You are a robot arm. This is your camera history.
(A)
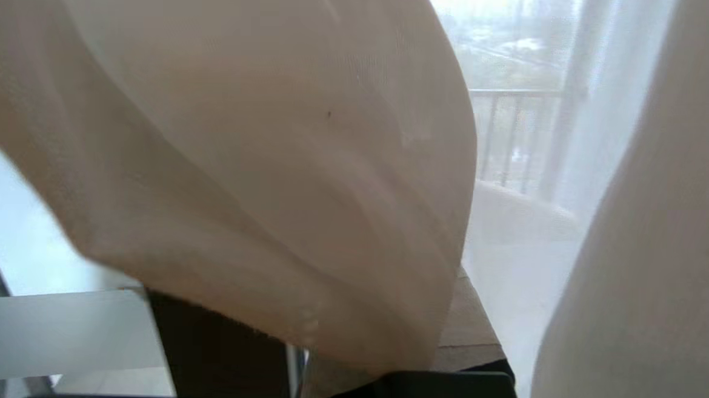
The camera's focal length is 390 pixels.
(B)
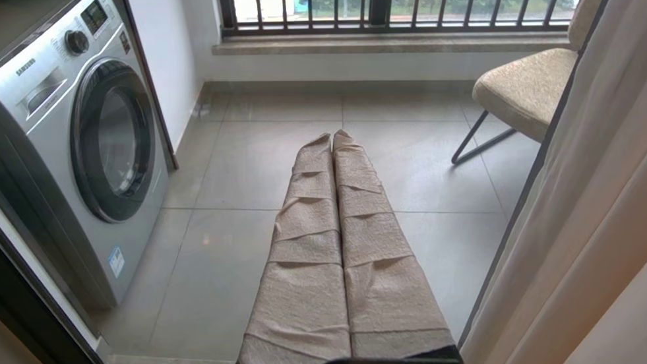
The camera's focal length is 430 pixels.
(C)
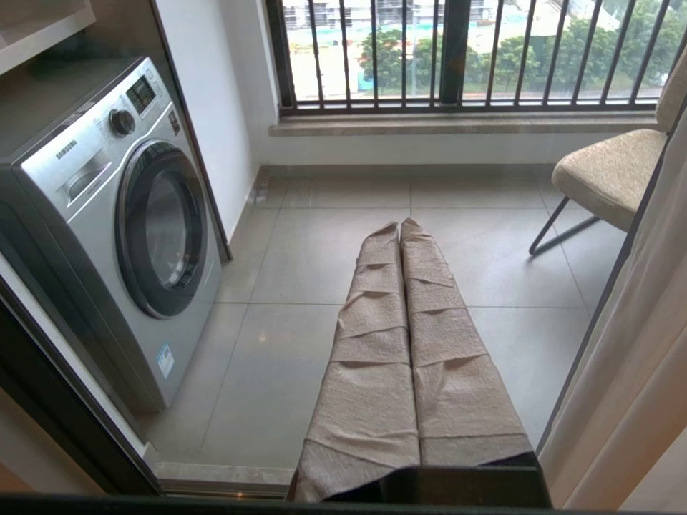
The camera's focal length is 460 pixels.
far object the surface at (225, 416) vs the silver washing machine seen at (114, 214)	surface at (225, 416)
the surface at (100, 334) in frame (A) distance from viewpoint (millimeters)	283
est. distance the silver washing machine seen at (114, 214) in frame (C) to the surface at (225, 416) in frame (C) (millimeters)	670
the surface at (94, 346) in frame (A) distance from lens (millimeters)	287
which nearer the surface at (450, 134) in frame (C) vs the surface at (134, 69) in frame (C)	surface at (134, 69) in frame (C)
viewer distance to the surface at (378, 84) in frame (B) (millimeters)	2220
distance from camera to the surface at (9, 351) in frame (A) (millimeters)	282
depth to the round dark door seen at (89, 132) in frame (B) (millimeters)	1056
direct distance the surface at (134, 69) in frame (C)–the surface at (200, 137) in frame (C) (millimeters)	368
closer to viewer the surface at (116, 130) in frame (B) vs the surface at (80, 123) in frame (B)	surface at (80, 123) in frame (B)
